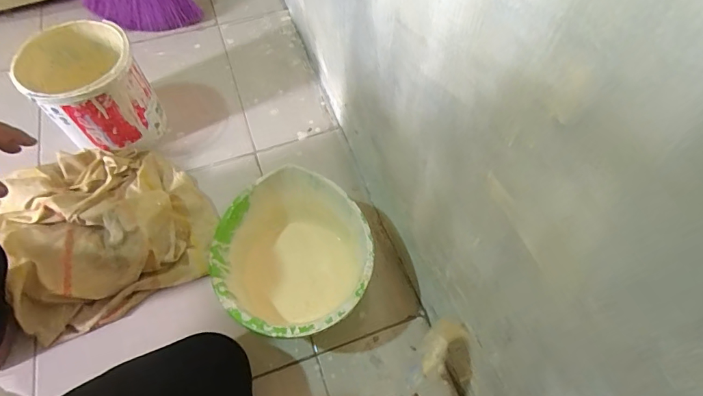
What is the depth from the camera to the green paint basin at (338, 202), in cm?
62.8
